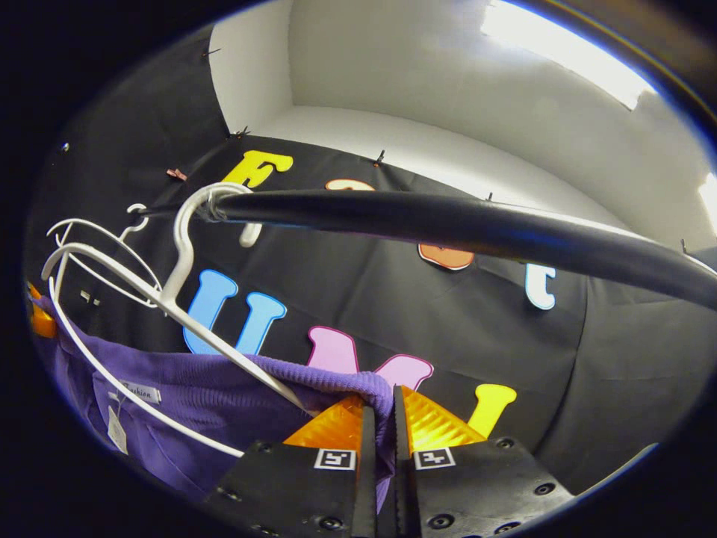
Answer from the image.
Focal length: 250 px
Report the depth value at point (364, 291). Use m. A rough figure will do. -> 0.64 metres
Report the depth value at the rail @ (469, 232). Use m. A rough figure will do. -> 0.06 metres
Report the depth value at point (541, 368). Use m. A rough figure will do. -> 0.53 metres
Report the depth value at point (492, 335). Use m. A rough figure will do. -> 0.58 metres
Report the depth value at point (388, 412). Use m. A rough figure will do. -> 0.10 metres
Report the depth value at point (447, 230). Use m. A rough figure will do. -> 0.06 metres
